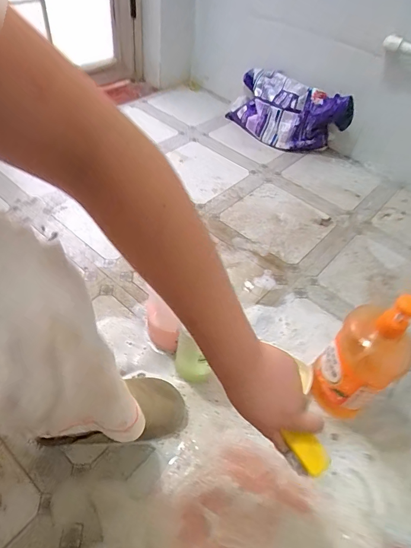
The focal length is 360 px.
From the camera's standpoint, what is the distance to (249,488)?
20.75 inches

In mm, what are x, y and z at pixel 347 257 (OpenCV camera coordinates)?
(344, -39, 877)

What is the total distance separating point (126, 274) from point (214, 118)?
2.618 ft

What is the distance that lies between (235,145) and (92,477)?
40.54 inches

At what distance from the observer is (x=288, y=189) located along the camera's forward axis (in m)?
1.04

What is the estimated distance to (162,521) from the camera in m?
0.49

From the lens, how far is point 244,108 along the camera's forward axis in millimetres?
1185

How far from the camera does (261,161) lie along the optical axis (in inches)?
45.57

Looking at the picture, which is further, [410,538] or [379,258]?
[379,258]

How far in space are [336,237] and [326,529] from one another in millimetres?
634

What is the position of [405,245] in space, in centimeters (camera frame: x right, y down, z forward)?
(50.8, -7.3, 91.7)

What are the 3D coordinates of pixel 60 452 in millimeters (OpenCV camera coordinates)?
(-218, 269, 529)

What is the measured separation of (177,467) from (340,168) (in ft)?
3.20

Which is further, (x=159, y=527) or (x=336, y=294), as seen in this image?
(x=336, y=294)

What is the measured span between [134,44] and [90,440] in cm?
126.1

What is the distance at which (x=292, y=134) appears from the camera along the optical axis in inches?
45.92

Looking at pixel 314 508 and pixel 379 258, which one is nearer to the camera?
pixel 314 508

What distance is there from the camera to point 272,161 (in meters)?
1.16

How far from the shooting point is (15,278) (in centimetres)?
21.0

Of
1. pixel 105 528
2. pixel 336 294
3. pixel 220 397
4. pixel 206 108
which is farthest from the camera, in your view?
pixel 206 108

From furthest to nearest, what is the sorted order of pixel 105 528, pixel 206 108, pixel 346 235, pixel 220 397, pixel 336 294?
1. pixel 206 108
2. pixel 346 235
3. pixel 336 294
4. pixel 220 397
5. pixel 105 528

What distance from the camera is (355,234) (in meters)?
0.93

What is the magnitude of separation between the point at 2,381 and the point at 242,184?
2.924 feet
